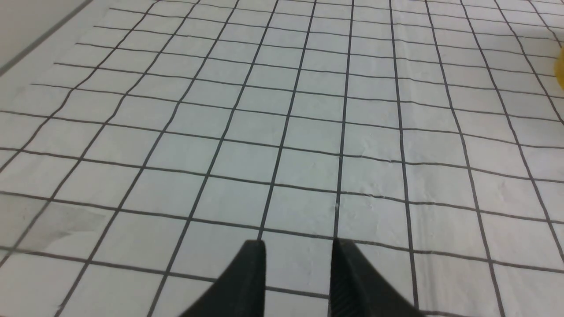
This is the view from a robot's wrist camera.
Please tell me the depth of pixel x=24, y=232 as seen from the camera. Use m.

Depth: 0.253 meters.

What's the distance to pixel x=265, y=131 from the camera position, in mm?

Its depth is about 333 millimeters.

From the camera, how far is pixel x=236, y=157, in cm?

I'd estimate 31.0 centimeters.

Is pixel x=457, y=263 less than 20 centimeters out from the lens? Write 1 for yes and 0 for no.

0

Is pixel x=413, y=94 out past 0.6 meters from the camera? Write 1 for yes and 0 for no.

0

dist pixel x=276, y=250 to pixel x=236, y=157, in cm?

Around 8.9 centimeters.

